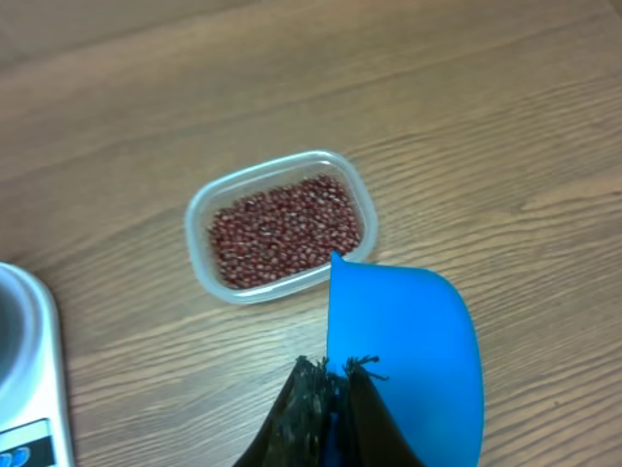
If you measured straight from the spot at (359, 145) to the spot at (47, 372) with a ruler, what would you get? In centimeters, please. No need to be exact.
about 37 cm
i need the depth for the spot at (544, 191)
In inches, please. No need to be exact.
about 17 in
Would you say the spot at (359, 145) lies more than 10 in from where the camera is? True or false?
true
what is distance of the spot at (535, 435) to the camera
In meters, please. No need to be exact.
about 0.36 m
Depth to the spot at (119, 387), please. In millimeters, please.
about 400 mm
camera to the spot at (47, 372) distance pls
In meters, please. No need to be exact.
about 0.39 m
